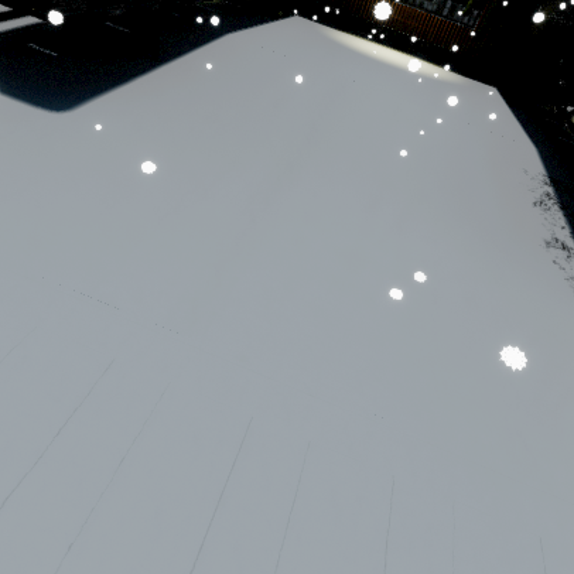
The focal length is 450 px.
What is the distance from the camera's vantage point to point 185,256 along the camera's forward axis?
5.64 m

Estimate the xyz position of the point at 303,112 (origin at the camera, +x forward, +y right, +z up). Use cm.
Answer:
(965, 37, 391)

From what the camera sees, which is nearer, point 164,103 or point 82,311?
point 82,311

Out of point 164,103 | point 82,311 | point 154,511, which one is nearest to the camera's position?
point 154,511

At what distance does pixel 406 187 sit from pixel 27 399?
6.86m

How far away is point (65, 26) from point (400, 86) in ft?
30.2

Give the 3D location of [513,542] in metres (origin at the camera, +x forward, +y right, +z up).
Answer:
(4.24, 2.00, -2.20)

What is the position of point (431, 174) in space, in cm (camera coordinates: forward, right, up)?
(906, 301, 235)

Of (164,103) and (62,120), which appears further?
(164,103)

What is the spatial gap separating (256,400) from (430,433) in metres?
1.81

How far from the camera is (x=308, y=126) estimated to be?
30.2 ft

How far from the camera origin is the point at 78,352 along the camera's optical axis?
4.42 meters

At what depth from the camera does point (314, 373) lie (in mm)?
4927

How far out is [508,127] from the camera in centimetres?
1291

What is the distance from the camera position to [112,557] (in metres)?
3.47

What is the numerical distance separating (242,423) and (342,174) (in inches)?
205

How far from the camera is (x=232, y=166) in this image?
738cm

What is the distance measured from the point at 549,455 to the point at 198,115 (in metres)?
7.53

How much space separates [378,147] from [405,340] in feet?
17.1

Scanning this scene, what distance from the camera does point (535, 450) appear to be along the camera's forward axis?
4.97m

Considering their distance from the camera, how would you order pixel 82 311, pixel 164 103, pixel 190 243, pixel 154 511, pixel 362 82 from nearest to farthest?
pixel 154 511 → pixel 82 311 → pixel 190 243 → pixel 164 103 → pixel 362 82

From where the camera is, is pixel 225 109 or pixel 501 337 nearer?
pixel 501 337

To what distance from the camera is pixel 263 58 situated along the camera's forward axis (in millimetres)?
11506
